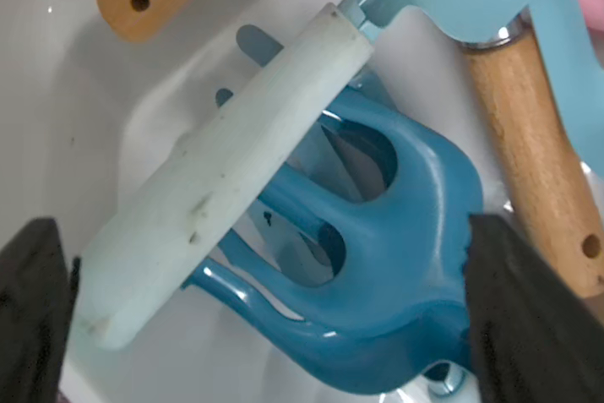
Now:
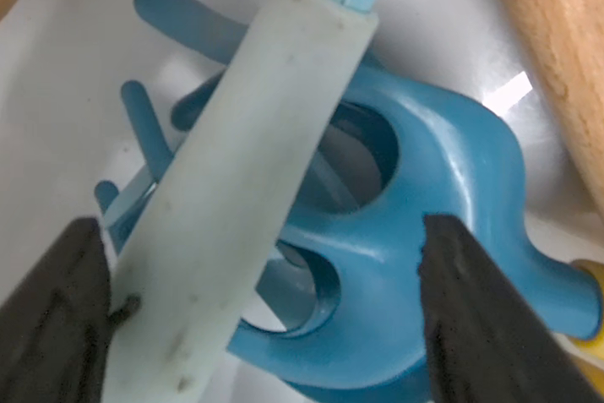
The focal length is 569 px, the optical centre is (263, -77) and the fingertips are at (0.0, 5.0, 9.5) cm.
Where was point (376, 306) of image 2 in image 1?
[370, 273]
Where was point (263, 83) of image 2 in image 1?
[302, 58]
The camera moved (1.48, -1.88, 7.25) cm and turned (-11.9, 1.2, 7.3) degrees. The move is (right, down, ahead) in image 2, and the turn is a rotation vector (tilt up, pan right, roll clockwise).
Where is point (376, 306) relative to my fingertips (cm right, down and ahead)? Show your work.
Same point in image 1: (370, 273)
Lens distortion: small
Without the rotation = (370, 273) rotated by (11.9, -1.2, -7.3) degrees = (381, 112)
Shift in y = 112 - 306 = -194 px
Pixels from centre = 112 - (-77) = 189 px
Depth = (focal length · move down - pixels from centre · move ahead) / shift = (569 · (-1.88) - 189 · 7.25) / (-194) = (-1069.72 - 1370.25) / (-194) = -2439.97 / (-194) = 12.6 cm
Right of the camera ≈ 2.5 cm
Down from the camera ≈ 8.0 cm
From the fingertips = (right, down, depth) - fingertips = (2.5, 8.0, 12.6) - (0.0, 5.0, 9.5) = (2.5, 3.0, 3.1) cm
Between the fingers? no
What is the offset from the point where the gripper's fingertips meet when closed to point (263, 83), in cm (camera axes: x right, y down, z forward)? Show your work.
Same point in image 1: (302, 58)
Lens distortion: small
Without the rotation = (302, 58) rotated by (11.9, -1.2, -7.3) degrees = (298, -68)
Shift in y = -68 - 83 = -151 px
Pixels from centre = -68 - (-77) = 9 px
Depth = (focal length · move down - pixels from centre · move ahead) / shift = (569 · (-1.88) - 9 · 7.25) / (-151) = (-1069.72 - 65.25) / (-151) = -1134.97 / (-151) = 7.5 cm
Right of the camera = (x - centre x) · depth / focal length = (263 - 263) · 7.5 / 569 = 0.0 cm
Down from the camera = (y - centre y) · depth / focal length = (83 - (-77)) · 7.5 / 569 = 2.1 cm
From the fingertips = (right, down, depth) - fingertips = (0.0, 2.1, 7.5) - (0.0, 5.0, 9.5) = (0.0, -2.9, -2.0) cm
Between the fingers? no
